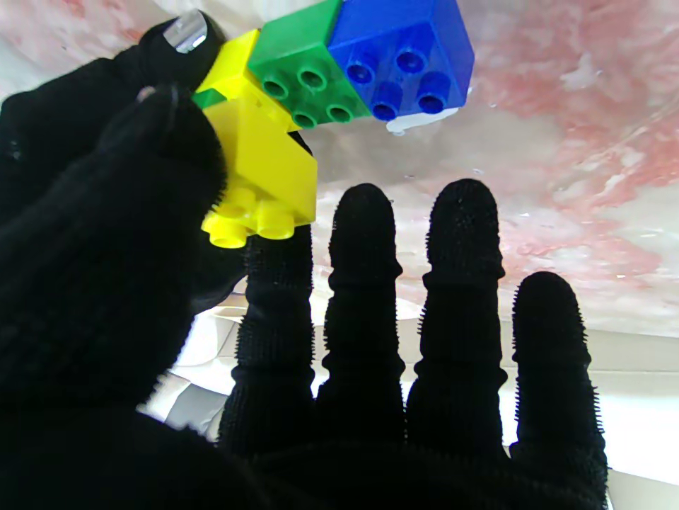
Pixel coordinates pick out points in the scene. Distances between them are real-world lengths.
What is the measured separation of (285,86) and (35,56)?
146mm

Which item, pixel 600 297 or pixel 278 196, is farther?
pixel 600 297

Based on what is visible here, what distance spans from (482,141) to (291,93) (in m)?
0.087

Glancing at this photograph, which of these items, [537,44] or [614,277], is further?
[614,277]

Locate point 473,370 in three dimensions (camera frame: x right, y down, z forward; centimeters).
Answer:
(3.7, 3.2, 10.6)

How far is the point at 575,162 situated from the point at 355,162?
0.331ft

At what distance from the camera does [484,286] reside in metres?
0.111

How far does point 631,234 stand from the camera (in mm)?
206

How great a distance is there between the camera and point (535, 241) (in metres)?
0.240

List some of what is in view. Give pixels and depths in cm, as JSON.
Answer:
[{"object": "green brick", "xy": [299, 67], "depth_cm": 11.4}, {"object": "yellow brick", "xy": [264, 166], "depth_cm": 9.0}, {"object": "blue brick", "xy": [405, 49], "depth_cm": 9.8}]

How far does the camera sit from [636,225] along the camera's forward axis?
19.7cm

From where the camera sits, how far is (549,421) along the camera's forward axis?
0.105 meters

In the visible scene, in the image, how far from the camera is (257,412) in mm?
107

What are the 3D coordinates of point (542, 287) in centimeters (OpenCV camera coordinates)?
(6.3, 1.0, 11.9)

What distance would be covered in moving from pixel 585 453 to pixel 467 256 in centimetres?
6.0

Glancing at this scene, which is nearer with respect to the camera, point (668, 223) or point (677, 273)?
point (668, 223)

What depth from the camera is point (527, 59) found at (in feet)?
0.402

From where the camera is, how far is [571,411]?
10.4 cm
